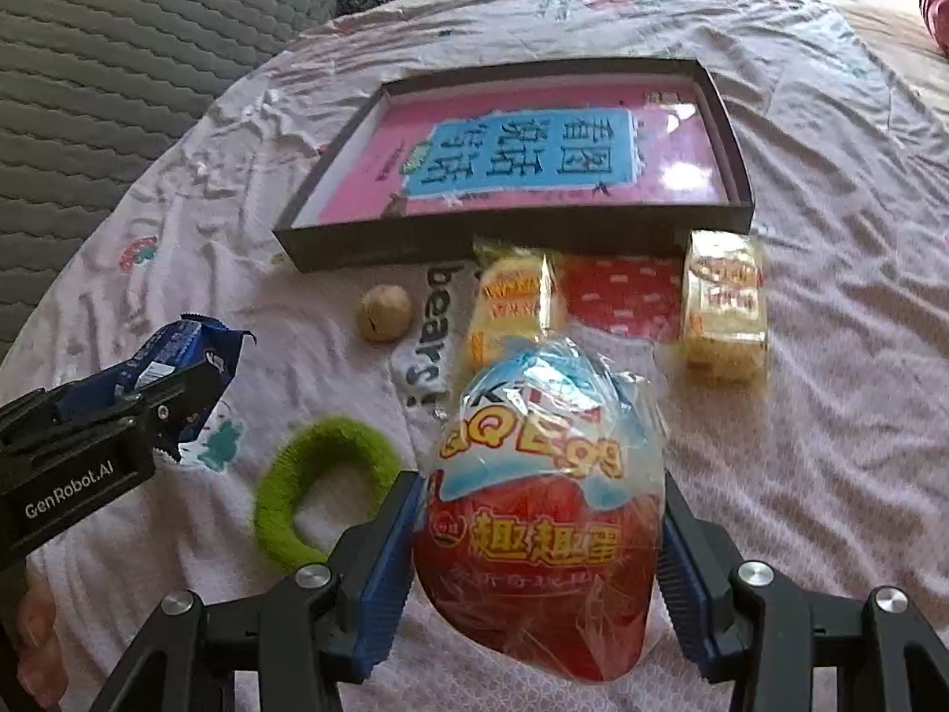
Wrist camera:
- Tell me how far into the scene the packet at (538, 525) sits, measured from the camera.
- 7.9 centimetres
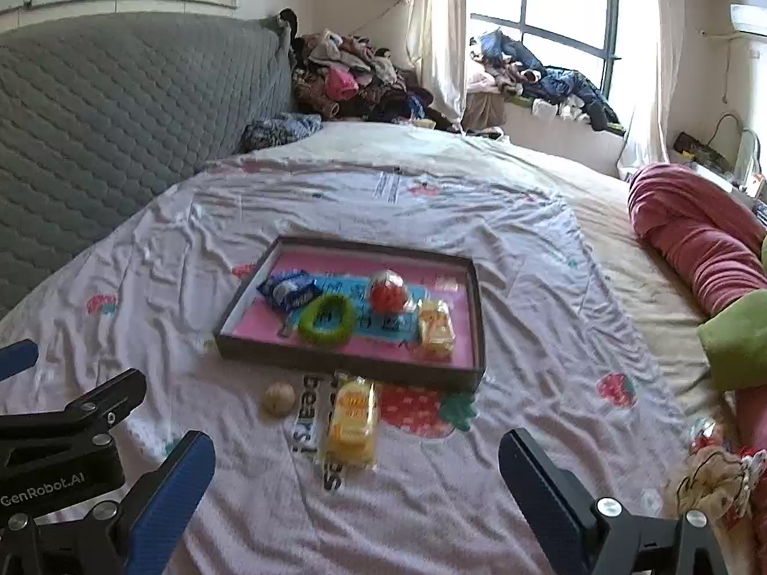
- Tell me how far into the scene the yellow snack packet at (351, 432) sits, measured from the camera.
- 29.7 centimetres
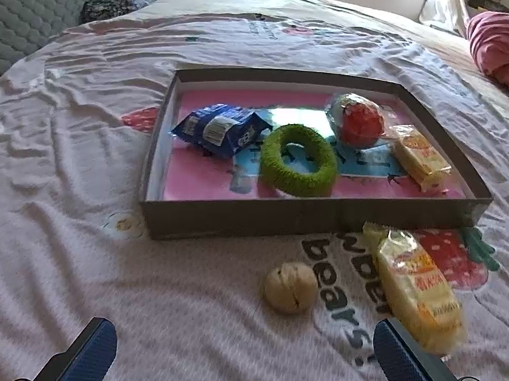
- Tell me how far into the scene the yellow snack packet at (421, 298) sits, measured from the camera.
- 15.9 centimetres
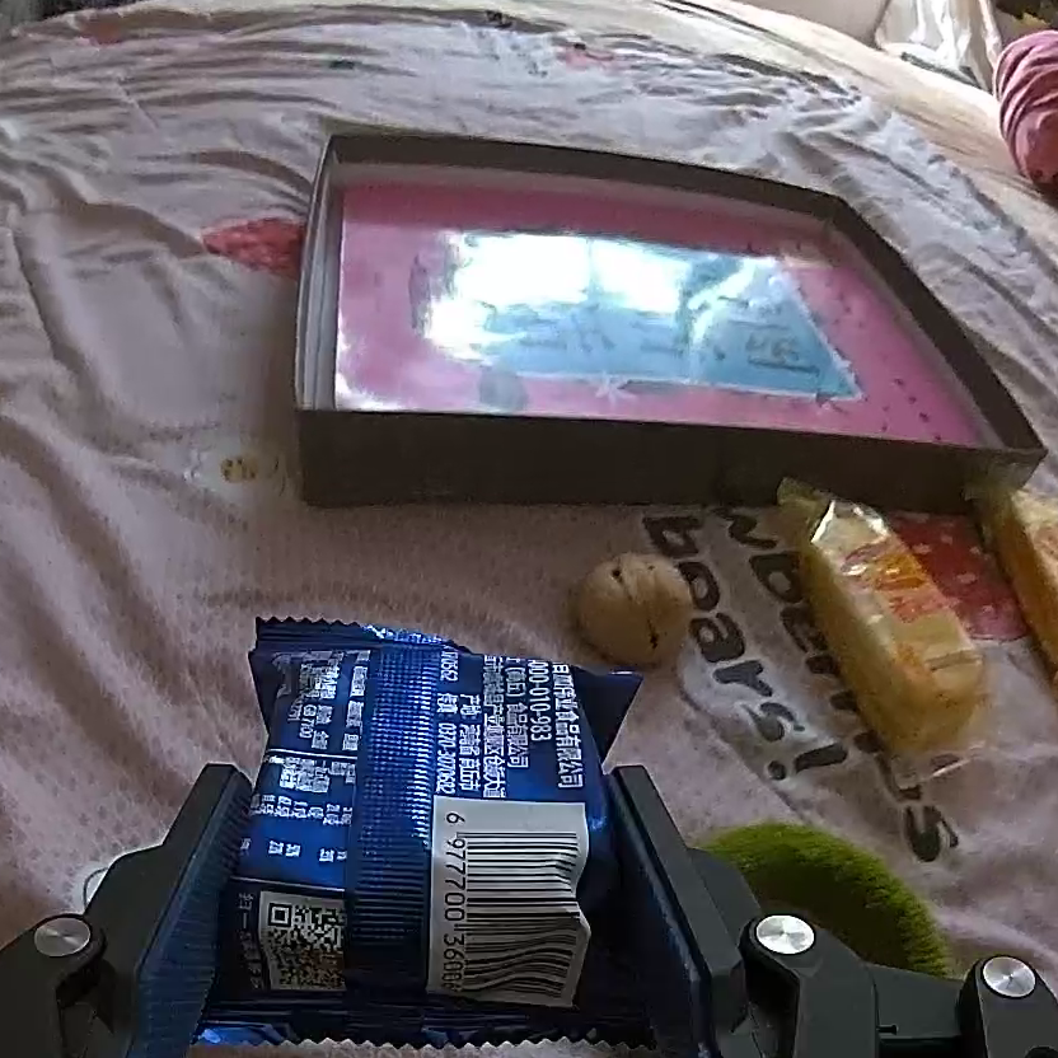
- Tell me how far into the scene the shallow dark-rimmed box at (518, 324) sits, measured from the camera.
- 31.1 centimetres
